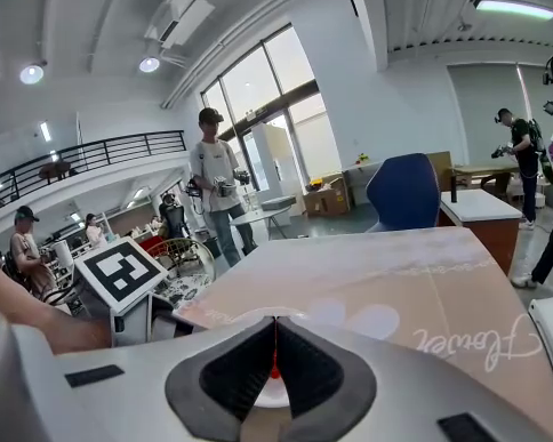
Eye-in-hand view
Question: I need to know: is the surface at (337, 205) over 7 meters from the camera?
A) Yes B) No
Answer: B) No

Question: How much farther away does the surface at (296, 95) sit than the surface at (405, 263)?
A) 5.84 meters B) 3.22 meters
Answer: B) 3.22 meters

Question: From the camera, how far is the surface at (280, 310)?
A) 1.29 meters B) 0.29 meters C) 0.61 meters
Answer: B) 0.29 meters

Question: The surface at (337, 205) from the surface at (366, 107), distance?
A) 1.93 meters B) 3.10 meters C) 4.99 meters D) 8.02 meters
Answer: A) 1.93 meters

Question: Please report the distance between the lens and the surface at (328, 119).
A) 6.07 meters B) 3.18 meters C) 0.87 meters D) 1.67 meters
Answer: B) 3.18 meters

